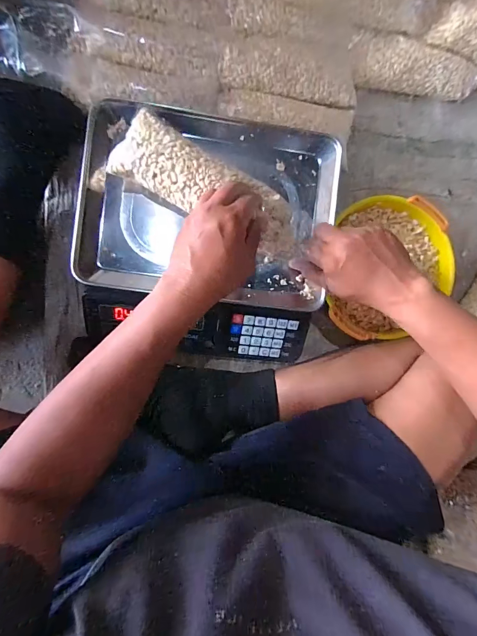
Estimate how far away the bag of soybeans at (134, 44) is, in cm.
48.5
